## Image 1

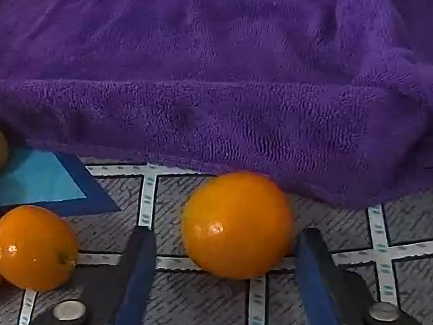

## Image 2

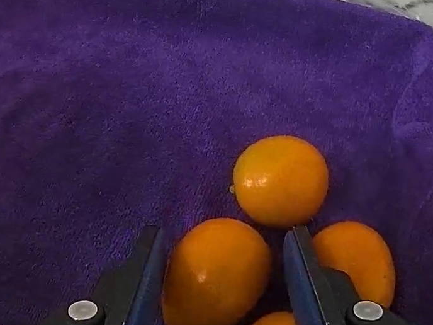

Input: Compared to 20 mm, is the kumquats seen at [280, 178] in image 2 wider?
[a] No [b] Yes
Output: b
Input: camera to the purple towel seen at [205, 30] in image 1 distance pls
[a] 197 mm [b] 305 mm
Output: a
